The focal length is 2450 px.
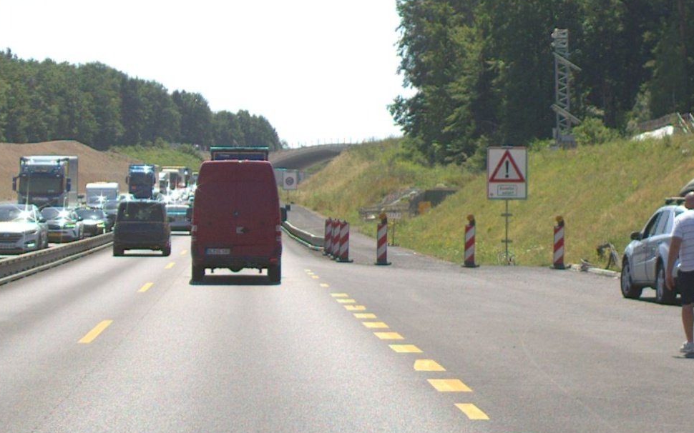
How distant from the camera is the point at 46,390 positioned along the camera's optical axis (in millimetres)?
20765

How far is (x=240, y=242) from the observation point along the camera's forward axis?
51728 millimetres

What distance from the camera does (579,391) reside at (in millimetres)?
21426

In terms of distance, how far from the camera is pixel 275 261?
5164cm

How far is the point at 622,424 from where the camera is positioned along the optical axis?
18235 mm

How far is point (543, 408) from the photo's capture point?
64.6 ft

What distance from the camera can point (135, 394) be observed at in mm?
20736

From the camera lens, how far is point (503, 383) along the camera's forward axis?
73.4ft

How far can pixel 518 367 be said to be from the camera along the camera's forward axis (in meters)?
24.9

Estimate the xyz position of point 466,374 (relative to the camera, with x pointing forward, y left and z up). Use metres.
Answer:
(23.71, -1.15, -1.51)
